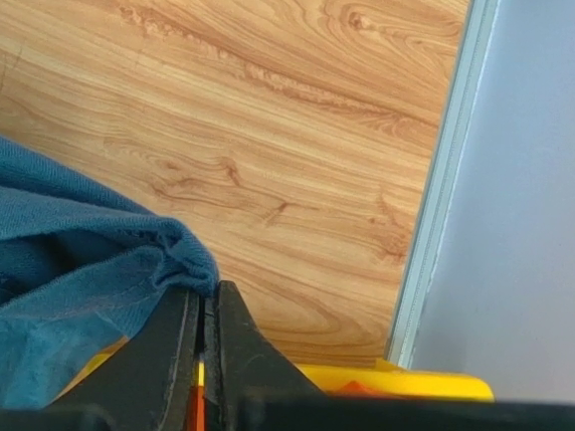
[request] What is the range offset of the point at column 528, row 149 behind the point at column 180, row 46? Use meters.
[reply] 0.128
[request] how far away is the point at column 107, row 34 from the camera in this shot
Use meters.
[reply] 0.326
[request] Could you estimate how far the point at column 496, row 137 is from the camera? Use meters.
[reply] 0.502
[request] what's the real distance the point at column 496, row 137 to the point at column 315, row 267
Use meters.
[reply] 0.190
[request] distance from the point at column 205, row 65 to the point at column 279, row 197? Use meters.
[reply] 0.088
